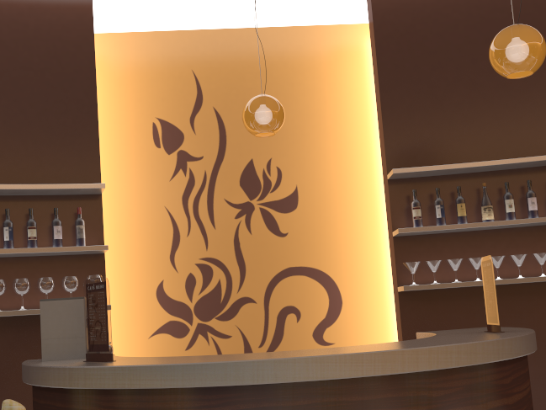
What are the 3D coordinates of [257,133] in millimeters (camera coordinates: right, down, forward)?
(-112, -489, 5132)

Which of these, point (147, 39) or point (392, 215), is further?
point (147, 39)

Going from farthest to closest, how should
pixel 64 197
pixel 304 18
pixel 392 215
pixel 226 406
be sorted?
pixel 304 18 → pixel 392 215 → pixel 64 197 → pixel 226 406

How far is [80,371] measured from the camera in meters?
3.30

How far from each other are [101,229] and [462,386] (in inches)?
121

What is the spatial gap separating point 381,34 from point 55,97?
2.58m

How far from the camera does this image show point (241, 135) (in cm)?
653

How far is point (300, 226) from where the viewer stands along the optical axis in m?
6.48

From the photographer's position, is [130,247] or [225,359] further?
[130,247]

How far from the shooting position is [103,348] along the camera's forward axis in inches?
142

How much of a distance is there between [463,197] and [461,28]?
1335 mm

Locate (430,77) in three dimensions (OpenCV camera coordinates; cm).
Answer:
(122, -99, 597)

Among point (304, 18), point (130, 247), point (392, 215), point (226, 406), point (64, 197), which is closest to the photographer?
point (226, 406)

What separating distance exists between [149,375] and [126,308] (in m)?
3.14

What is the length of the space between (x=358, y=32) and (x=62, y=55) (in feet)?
8.85

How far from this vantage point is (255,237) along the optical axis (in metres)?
6.41

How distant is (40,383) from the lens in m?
3.54

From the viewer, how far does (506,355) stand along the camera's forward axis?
349 centimetres

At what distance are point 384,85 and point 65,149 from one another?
2516 mm

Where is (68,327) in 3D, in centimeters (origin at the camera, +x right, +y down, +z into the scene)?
(-113, 68, 403)

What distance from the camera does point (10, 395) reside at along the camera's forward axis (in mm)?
5041

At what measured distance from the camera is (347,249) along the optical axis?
6513 mm

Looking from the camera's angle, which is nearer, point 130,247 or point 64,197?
point 64,197
